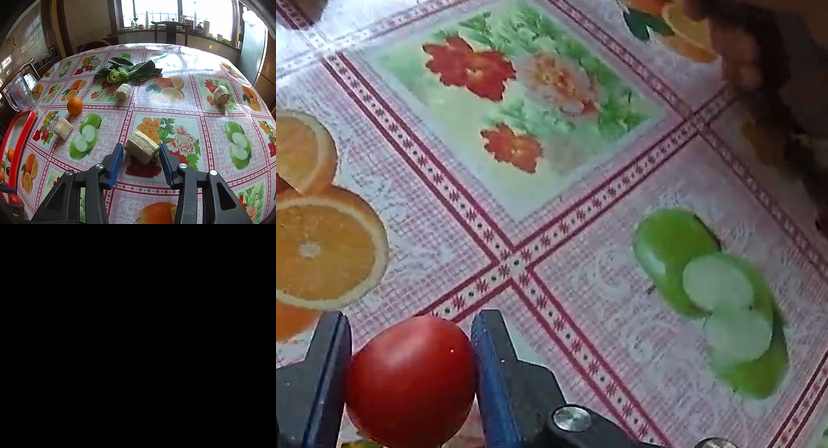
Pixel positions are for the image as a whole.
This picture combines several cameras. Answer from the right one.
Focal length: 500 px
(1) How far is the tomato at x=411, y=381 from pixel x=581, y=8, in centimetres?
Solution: 21.8 centimetres.
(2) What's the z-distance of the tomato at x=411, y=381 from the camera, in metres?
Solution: 0.098 metres.
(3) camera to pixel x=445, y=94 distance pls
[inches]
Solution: 7.6 inches.
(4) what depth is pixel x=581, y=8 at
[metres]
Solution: 0.251 metres.
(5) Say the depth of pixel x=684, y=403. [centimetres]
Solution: 16.4 centimetres.
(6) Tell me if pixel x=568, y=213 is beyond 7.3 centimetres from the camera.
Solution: Yes.
